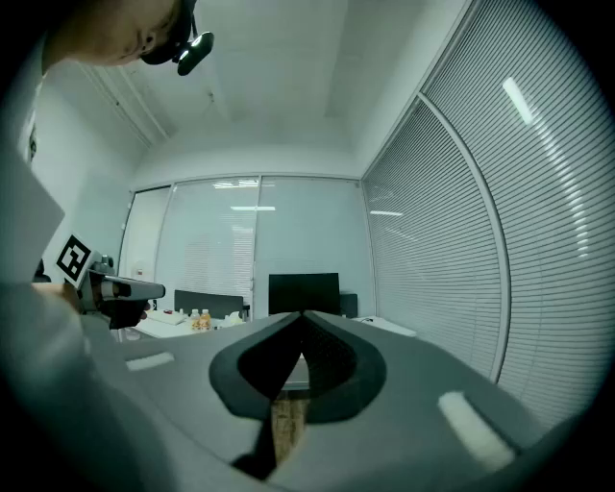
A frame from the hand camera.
Question: Which is the closer of the two, the spot at (416, 159) or the spot at (196, 132)? Tell me briefly.
Answer: The spot at (416, 159), I think.

Question: From the camera, how far is the spot at (209, 179) in feet? Round it. Answer in a sentence.
Answer: That's 5 ft.

Question: What depth does the camera see the spot at (411, 217) at in feet? Round it. Tell me briefly.
Answer: Roughly 3 ft.

Question: What's the as-the-crow-flies distance from the spot at (378, 233) to the spot at (209, 179) in feet? Round it. Tell me briefly.
Answer: Around 6 ft.

Question: Range to the spot at (364, 258) in feet? Round it. Tell me briefly.
Answer: Roughly 5 ft.

Question: How far off is the spot at (378, 233) from whoever took this picture in feet? Round it. Answer in a sentence.
Answer: It's roughly 4 ft from the lens.

